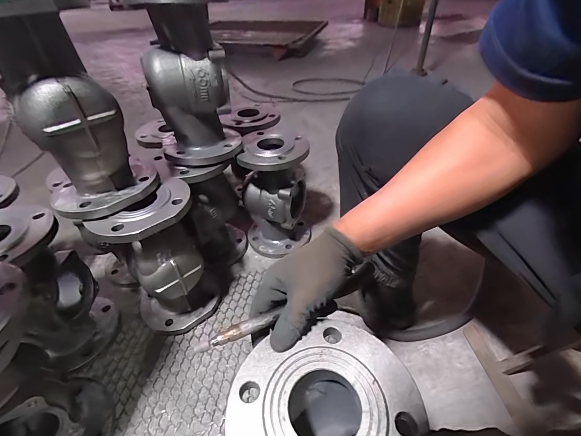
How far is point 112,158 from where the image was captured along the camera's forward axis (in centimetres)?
49.3

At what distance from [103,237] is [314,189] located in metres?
0.730

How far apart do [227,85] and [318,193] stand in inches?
21.83

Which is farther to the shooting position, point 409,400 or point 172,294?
point 172,294

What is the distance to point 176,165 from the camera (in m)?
0.633

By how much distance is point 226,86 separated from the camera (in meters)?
0.589

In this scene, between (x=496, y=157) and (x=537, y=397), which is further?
(x=537, y=397)

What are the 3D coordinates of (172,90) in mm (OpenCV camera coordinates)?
(-216, -233, 549)

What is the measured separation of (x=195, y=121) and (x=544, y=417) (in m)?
0.842

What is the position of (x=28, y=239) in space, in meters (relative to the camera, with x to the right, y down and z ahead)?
(-0.405, 0.034, 0.466)

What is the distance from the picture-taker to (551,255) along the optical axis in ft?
1.071

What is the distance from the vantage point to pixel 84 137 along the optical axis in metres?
0.429

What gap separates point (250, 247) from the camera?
0.857 m

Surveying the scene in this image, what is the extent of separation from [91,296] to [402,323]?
663mm

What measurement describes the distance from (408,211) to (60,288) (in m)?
0.675

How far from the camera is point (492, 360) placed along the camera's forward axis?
22.72 inches

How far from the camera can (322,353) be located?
31.6cm

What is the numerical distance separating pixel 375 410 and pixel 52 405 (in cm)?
42.0

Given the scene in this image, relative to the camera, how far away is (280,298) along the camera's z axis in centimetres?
34.5

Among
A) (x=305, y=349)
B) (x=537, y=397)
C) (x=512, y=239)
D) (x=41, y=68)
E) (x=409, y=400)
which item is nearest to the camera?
(x=409, y=400)

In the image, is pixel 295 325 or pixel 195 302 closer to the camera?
pixel 295 325

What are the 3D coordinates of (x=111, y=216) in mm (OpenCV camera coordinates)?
(-296, -3, 499)

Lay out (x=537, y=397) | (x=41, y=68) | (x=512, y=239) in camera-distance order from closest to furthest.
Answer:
1. (x=512, y=239)
2. (x=41, y=68)
3. (x=537, y=397)
